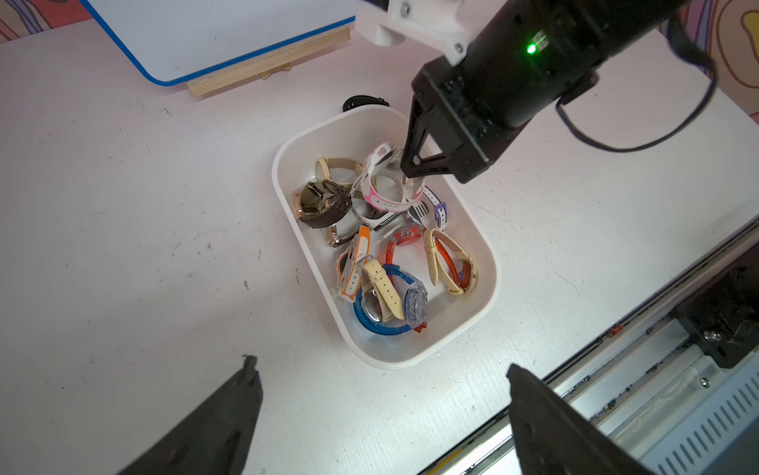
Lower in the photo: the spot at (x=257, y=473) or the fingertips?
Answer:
The spot at (x=257, y=473)
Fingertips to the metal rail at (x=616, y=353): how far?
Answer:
343mm
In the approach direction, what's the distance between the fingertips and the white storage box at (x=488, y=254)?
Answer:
162mm
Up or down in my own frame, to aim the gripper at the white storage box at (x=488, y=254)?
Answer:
Down
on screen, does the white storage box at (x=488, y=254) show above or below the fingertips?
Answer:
Above
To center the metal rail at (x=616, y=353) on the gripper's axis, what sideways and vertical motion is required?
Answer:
266mm right and 160mm down
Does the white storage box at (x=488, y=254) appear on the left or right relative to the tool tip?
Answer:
Right
